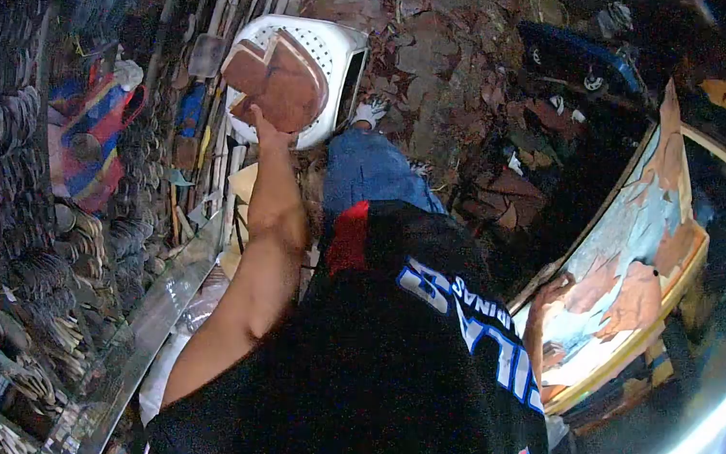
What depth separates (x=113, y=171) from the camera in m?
0.67

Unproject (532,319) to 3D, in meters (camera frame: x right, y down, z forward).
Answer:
(0.374, 0.192, 0.542)

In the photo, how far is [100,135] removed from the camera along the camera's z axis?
57.5cm

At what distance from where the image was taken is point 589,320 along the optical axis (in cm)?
76.0

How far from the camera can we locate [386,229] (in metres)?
0.42

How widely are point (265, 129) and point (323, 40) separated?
0.25 m

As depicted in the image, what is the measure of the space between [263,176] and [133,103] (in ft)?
2.31

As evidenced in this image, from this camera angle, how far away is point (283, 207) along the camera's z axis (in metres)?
0.39

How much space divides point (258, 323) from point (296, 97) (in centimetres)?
52.1

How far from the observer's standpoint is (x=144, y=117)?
77.5 cm

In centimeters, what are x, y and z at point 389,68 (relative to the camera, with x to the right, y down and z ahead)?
(13.1, -65.5, 111.0)

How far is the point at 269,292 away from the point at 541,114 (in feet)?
3.87

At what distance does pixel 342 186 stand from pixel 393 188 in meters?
0.12

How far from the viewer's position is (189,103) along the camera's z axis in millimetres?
984

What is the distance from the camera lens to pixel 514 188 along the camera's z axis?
981 millimetres

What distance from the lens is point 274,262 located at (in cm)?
27.7

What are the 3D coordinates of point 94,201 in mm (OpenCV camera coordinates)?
(-786, -87, 606)

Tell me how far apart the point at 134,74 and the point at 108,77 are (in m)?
0.11
